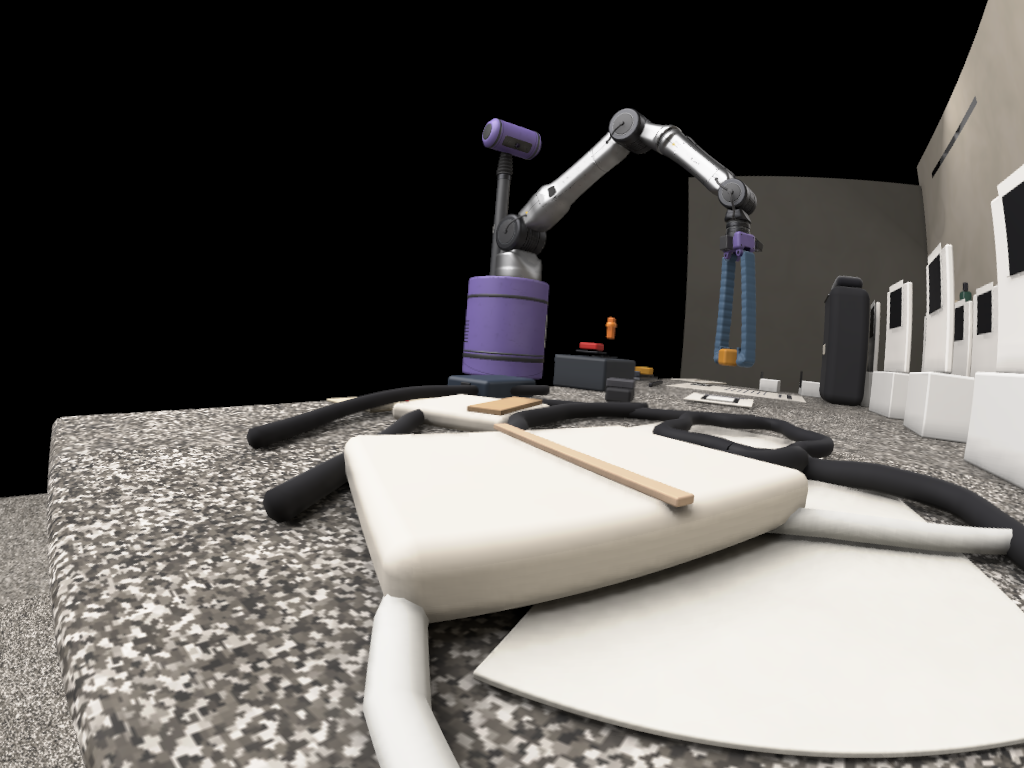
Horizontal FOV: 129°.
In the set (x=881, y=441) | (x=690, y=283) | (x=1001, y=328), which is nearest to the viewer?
(x=1001, y=328)

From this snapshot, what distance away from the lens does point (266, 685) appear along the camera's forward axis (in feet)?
0.296

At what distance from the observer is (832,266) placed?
2805 millimetres

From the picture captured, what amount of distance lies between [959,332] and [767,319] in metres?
2.235

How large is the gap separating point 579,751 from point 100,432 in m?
0.427

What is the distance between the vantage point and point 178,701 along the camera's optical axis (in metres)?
0.073

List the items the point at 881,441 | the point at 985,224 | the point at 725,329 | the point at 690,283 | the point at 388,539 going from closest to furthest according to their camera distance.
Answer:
1. the point at 388,539
2. the point at 881,441
3. the point at 725,329
4. the point at 985,224
5. the point at 690,283

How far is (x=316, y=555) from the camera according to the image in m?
0.171

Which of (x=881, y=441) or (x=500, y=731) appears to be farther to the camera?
(x=881, y=441)

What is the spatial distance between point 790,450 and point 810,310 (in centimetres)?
339.3

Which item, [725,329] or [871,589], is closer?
[871,589]

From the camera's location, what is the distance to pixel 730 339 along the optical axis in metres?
3.316

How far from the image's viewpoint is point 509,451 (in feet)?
0.820

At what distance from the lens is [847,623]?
118 mm

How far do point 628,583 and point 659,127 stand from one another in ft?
4.327

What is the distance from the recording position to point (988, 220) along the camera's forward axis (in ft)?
4.202

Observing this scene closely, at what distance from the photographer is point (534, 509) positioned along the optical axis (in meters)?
0.157

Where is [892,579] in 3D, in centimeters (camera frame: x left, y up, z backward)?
(-17.4, -8.9, -14.2)

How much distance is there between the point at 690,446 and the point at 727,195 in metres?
0.965

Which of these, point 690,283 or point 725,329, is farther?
point 690,283

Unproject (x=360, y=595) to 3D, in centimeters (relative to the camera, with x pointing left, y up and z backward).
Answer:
(5.5, -7.7, -14.6)

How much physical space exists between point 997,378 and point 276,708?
70.0 centimetres

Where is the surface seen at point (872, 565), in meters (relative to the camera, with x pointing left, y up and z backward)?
(-0.175, -0.088, -0.159)
